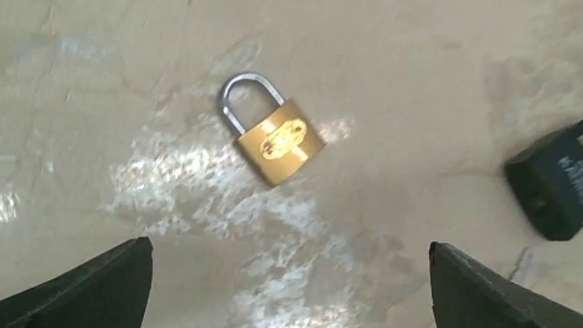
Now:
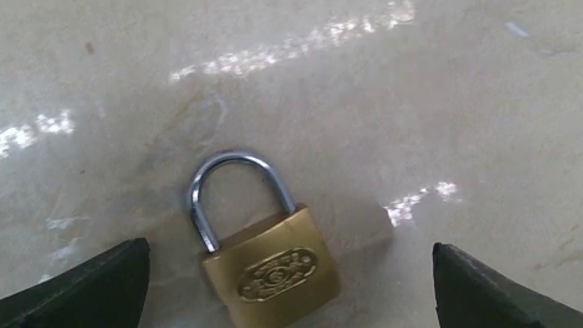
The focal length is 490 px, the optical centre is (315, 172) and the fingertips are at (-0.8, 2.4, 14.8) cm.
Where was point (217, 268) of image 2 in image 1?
[246, 139]
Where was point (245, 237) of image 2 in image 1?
[260, 122]
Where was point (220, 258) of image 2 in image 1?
[247, 135]
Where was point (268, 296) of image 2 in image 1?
[278, 153]
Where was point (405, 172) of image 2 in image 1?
[361, 102]
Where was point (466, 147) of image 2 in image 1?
[396, 92]
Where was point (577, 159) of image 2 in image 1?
[464, 111]
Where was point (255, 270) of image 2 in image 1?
[270, 137]
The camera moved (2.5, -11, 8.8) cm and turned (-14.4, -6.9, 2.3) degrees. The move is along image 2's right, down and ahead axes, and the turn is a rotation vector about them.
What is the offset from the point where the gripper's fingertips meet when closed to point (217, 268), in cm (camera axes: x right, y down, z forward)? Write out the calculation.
Same point in image 1: (246, 139)
Lens distortion: small
With the camera's turn undone = (246, 139) rotated by (14.4, 6.9, -2.3) degrees = (300, 13)
Disparity in y = 13 - 268 = -255 px
Pixels from centre = 13 - 172 = -159 px
Depth = (focal length · move down - pixels from centre · move ahead) / disparity = (490 · (-11) - (-159) · 8.8) / (-255) = (-5390 - (-1399.2)) / (-255) = -3990.8 / (-255) = 15.7 cm
Right of the camera = (x - centre x) · depth / focal length = (217 - 315) · 15.7 / 490 = -3.1 cm
Down from the camera = (y - centre y) · depth / focal length = (268 - 172) · 15.7 / 490 = 3.1 cm
Offset = (right, down, depth) - fingertips = (-3.1, 3.1, 15.7) - (-0.8, 2.4, 14.8) = (-2.3, 0.7, 0.9) cm
If I closed now, would that point be between the fingertips? maybe
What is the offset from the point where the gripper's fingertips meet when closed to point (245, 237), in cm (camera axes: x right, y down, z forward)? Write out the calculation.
Same point in image 1: (260, 122)
Lens distortion: small
With the camera's turn undone = (260, 122) rotated by (14.4, 6.9, -2.3) degrees = (313, -7)
Disparity in y = -7 - 237 = -244 px
Pixels from centre = -7 - 172 = -179 px
Depth = (focal length · move down - pixels from centre · move ahead) / disparity = (490 · (-11) - (-179) · 8.8) / (-244) = (-5390 - (-1575.2)) / (-244) = -3814.8 / (-244) = 15.6 cm
Right of the camera = (x - centre x) · depth / focal length = (245 - 315) · 15.6 / 490 = -2.2 cm
Down from the camera = (y - centre y) · depth / focal length = (237 - 172) · 15.6 / 490 = 2.1 cm
Offset = (right, down, depth) - fingertips = (-2.2, 2.1, 15.6) - (-0.8, 2.4, 14.8) = (-1.4, -0.3, 0.8) cm
If I closed now, would that point be between the fingertips? maybe
